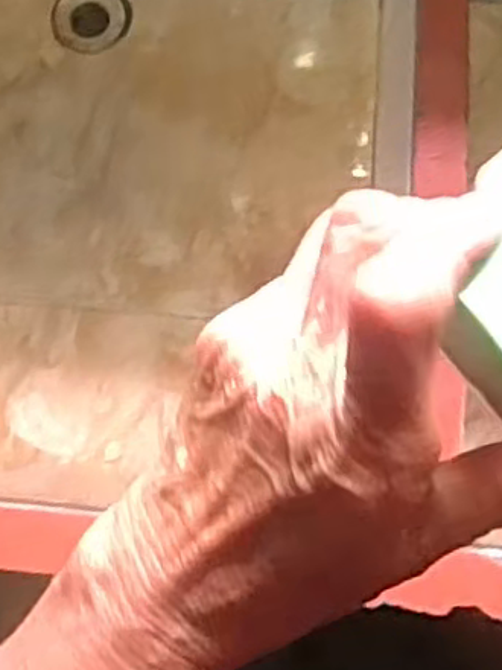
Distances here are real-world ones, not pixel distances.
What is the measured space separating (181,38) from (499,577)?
510 mm

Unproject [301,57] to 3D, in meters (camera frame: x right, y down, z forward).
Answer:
(0.044, -0.236, 0.793)

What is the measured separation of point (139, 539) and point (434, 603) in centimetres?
31.9

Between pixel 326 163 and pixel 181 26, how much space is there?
7.18 inches

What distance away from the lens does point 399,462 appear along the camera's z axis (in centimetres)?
20.1

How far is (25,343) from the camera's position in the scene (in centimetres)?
73.9

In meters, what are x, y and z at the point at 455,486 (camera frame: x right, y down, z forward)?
(0.049, 0.036, 0.232)

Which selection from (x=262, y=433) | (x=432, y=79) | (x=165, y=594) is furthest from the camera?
(x=432, y=79)

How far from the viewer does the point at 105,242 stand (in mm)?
748

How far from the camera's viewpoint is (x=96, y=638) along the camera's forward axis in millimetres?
250

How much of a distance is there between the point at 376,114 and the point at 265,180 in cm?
10.9

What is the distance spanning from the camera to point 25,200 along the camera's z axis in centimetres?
77.0

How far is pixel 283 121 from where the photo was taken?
2.551 feet

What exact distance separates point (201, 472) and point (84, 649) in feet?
0.193

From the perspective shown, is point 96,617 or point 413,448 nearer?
point 413,448

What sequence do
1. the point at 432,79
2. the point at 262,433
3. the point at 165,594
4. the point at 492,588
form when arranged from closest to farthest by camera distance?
the point at 262,433
the point at 165,594
the point at 492,588
the point at 432,79

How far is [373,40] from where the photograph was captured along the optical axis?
31.27 inches

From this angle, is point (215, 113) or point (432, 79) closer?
point (432, 79)

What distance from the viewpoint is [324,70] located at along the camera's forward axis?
78.8cm

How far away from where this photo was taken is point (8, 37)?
0.810m

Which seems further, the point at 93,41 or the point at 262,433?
the point at 93,41

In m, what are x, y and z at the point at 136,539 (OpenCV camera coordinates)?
(-0.029, 0.052, 0.249)
